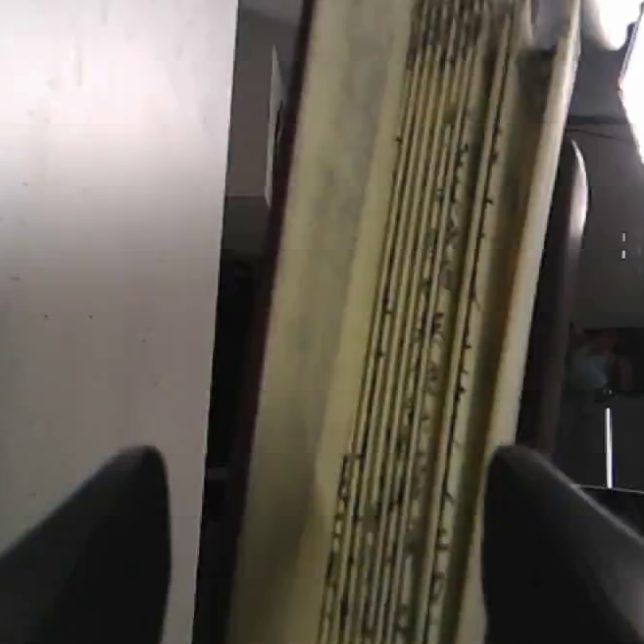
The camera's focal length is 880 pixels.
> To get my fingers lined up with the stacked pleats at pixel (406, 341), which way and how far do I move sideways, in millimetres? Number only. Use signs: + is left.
-15
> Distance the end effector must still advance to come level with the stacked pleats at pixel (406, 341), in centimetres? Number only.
4.3
